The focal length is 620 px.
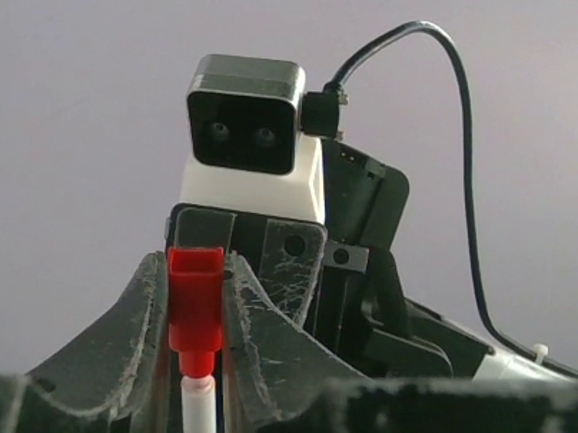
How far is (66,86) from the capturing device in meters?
0.75

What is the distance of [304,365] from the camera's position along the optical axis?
0.08 metres

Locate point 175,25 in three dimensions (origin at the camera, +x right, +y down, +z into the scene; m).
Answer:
(-0.143, -0.241, 0.752)

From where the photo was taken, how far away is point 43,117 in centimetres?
75.3

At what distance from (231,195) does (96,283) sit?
1.832 ft

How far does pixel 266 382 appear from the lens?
3.00 inches

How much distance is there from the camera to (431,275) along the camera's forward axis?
0.73 metres

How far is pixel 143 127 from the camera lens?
2.452 feet

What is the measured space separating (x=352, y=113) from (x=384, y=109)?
0.119ft

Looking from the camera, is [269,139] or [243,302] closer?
[243,302]

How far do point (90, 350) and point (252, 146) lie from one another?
15.2 cm

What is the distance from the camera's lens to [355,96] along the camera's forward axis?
2.429ft

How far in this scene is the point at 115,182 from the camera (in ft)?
2.44

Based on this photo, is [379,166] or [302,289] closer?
[302,289]

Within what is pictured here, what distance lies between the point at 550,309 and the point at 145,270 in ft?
2.21

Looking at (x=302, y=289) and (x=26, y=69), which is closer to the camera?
(x=302, y=289)

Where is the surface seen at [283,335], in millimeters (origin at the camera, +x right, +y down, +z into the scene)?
(-1, 18, 96)

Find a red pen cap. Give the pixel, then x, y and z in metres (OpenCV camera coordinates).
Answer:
(195, 300), at (-0.020, 0.018, 0.128)
